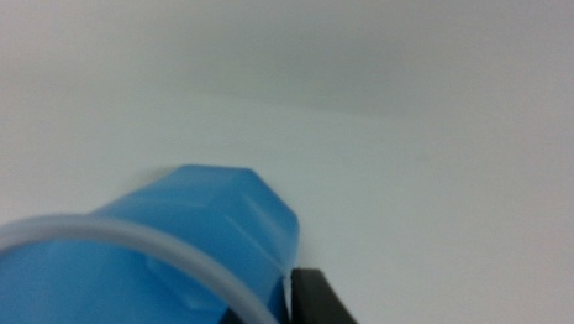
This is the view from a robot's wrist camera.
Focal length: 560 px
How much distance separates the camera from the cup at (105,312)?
7.1 inches.
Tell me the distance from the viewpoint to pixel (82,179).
8.6 inches.
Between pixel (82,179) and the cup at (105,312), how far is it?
2.4 inches.
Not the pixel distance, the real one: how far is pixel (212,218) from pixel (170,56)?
2.6 inches.
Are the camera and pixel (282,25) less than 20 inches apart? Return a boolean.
True
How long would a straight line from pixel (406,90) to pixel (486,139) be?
1.3 inches.
